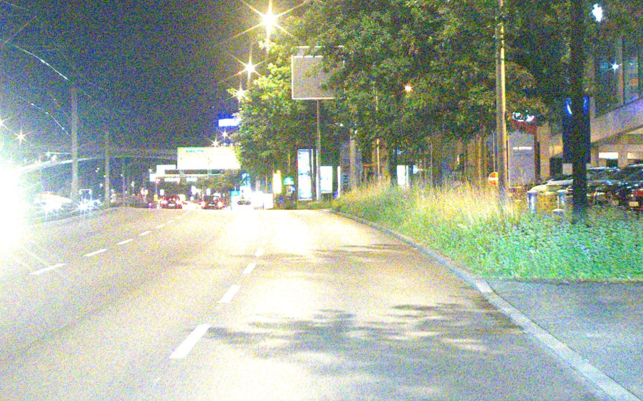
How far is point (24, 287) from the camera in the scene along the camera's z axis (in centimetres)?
2270

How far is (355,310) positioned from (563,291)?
10.1ft

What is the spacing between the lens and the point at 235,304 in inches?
783

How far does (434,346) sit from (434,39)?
3103 centimetres

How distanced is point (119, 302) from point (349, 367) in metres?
6.85

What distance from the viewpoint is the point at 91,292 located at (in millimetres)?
21634

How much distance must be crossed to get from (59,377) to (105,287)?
10.2m

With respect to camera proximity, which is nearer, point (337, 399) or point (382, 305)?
point (337, 399)

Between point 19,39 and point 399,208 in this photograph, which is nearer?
point 399,208

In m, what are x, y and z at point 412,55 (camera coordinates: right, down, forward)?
(2.41, -3.83, 45.19)

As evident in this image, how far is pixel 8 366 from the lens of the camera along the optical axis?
13571 millimetres

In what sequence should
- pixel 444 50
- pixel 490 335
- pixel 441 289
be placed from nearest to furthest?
pixel 490 335 < pixel 441 289 < pixel 444 50

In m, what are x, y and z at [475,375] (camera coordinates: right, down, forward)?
(1.17, 1.32, 12.89)

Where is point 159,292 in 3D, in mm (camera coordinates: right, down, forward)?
(-2068, 1174, 21767)

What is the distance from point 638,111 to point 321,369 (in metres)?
55.9

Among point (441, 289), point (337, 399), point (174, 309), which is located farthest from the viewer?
point (441, 289)

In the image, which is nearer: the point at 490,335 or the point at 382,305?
the point at 490,335

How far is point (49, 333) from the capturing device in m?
16.4

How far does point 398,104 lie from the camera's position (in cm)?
5874

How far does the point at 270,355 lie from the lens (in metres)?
14.4

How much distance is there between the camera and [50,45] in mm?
58797

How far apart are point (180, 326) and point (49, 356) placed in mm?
2961

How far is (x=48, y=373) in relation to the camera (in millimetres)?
13021
